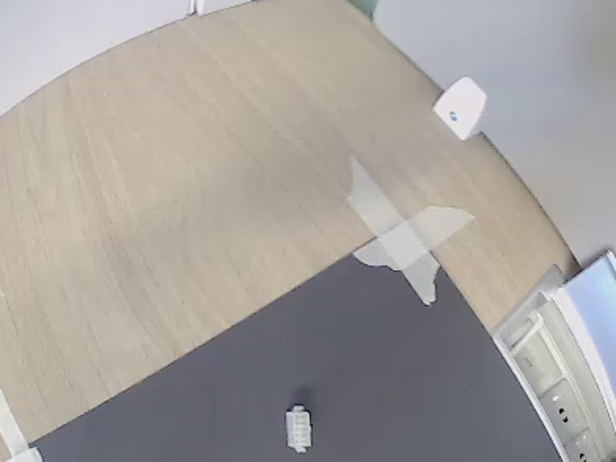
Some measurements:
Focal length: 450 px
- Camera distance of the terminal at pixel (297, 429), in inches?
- 9.8 in
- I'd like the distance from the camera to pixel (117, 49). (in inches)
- 15.5 in
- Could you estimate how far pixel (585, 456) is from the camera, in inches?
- 13.4 in
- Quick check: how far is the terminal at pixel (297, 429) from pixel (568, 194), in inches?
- 11.5 in
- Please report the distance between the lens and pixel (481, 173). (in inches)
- 15.3 in
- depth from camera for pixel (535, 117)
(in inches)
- 12.6 in
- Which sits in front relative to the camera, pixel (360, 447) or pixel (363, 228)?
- pixel (360, 447)
